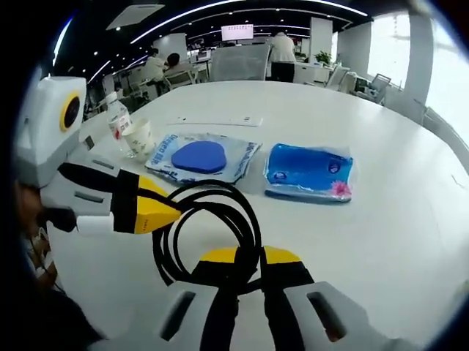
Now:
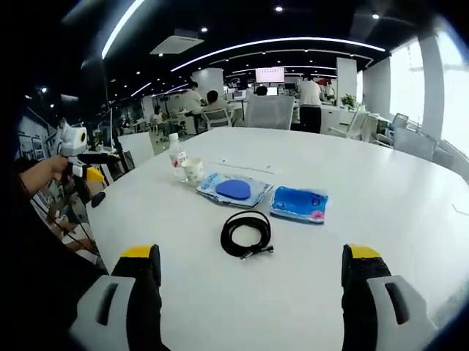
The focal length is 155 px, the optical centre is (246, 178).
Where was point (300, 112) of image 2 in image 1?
[272, 68]
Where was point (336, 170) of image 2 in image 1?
[336, 122]
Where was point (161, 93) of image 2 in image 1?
[122, 69]
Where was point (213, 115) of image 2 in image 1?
[176, 79]
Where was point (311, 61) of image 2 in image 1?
[282, 20]
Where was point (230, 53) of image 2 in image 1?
[193, 16]
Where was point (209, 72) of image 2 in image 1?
[171, 38]
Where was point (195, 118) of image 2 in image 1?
[157, 86]
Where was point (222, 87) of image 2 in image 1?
[185, 52]
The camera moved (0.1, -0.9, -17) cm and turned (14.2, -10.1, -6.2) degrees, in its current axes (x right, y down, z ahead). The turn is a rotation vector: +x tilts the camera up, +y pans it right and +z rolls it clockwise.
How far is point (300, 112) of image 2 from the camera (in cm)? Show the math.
Same point in image 1: (272, 68)
Lens distortion: too large to triangulate
Estimated depth ≈ 225.0 cm
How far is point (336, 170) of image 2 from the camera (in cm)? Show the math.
Same point in image 1: (336, 122)
Lens distortion: too large to triangulate
Estimated depth ≈ 53.1 cm
